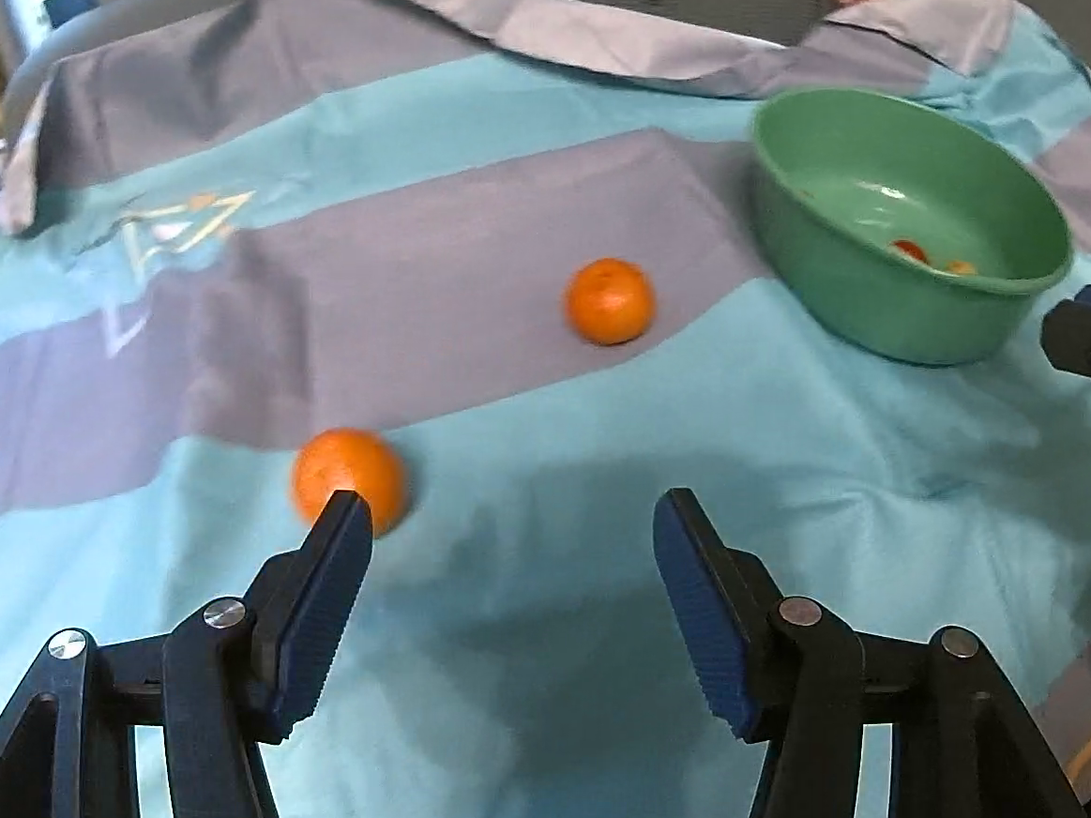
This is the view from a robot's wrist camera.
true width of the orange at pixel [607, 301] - 43 mm.
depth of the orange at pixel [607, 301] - 264 mm.
